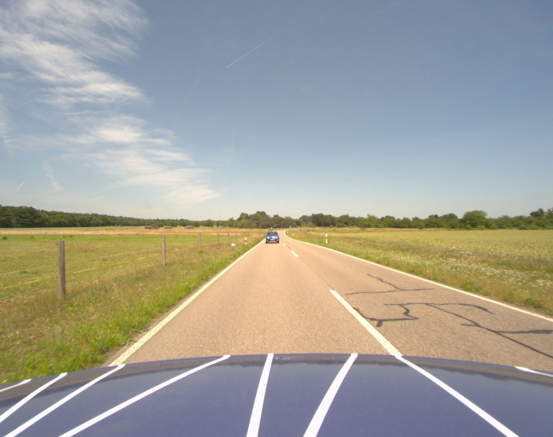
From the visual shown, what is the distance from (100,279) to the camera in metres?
8.25

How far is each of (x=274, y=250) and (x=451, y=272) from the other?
41.9 ft

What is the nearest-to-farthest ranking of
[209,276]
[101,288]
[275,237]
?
[101,288] < [209,276] < [275,237]

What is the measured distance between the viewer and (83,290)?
21.8ft

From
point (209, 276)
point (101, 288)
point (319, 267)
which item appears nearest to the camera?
point (101, 288)

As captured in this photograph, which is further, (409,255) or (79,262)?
(409,255)

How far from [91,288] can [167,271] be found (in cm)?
260

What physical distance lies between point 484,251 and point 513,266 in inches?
188

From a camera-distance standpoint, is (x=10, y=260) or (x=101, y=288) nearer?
(x=101, y=288)

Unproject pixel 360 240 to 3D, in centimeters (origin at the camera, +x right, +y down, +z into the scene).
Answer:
(971, 261, 2887)

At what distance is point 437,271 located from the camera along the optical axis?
941 cm

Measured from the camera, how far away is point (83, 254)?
16.2 metres

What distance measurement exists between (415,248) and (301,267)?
14235mm

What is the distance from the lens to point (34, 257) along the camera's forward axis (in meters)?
14.3

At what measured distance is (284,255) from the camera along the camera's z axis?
1587 centimetres

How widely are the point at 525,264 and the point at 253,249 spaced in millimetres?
17143

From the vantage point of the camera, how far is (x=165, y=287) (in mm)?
6716

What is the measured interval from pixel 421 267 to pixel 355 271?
306 cm

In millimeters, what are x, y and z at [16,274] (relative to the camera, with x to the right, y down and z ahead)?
(-10703, 2320, 9823)

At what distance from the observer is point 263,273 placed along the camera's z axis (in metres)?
9.42

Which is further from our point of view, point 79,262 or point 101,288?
point 79,262

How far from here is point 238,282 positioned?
7784 mm

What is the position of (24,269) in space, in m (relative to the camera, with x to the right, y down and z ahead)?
(-11.54, 2.35, 10.96)
